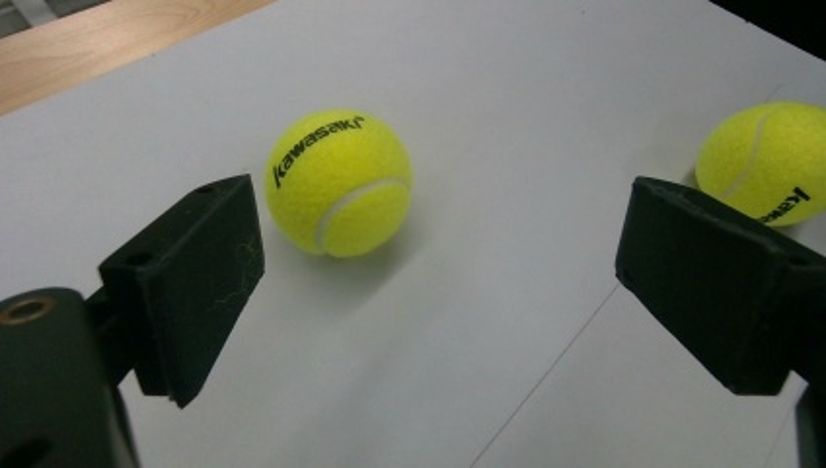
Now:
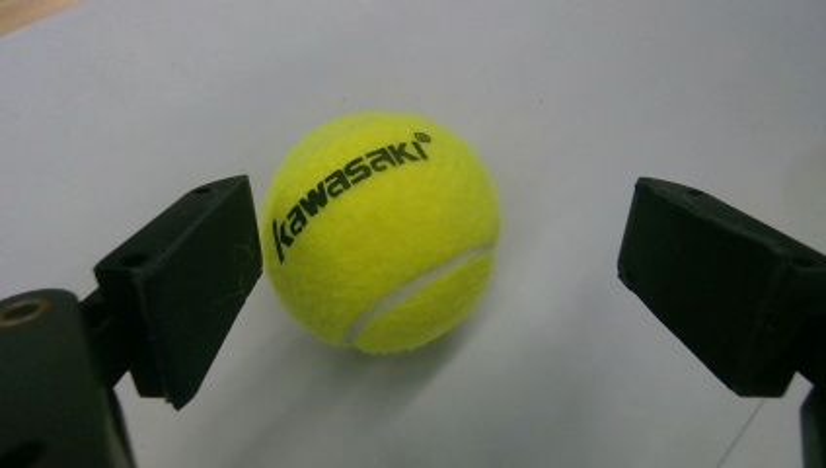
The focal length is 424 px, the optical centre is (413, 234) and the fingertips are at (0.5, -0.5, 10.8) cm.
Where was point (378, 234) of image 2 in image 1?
[332, 163]
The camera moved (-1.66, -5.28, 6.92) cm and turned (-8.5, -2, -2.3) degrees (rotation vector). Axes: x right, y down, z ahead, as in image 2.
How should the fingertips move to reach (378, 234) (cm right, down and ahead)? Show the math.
In image 1: (332, 163)
Lens distortion: small
Corrected for the turn = (332, 163) rotated by (8.5, 2, 2.3) degrees = (349, 94)
Shift in y = 94 − 234 = -140 px
Pixels from centre = 94 − 234 = -140 px
Depth = (focal length × move down − pixels from centre × move ahead) ÷ shift = (424 × (-5.28) − (-140) × 6.92) ÷ (-140) = (-2238.72 − (-968.8)) ÷ (-140) = -1269.92 ÷ (-140) = 9.1 cm
Right of the camera = (x − centre x) × depth ÷ focal length = (378 − 413) × 9.1 ÷ 424 = -0.8 cm
Down from the camera = (y − centre y) × depth ÷ focal length = (234 − 234) × 9.1 ÷ 424 = 0.0 cm
From the fingertips = (right, down, depth) − fingertips = (-0.8, 0.0, 9.1) − (0.5, -0.5, 10.8) = (-1.3, 0.5, -1.7) cm
Is that point where the fingertips would close? yes
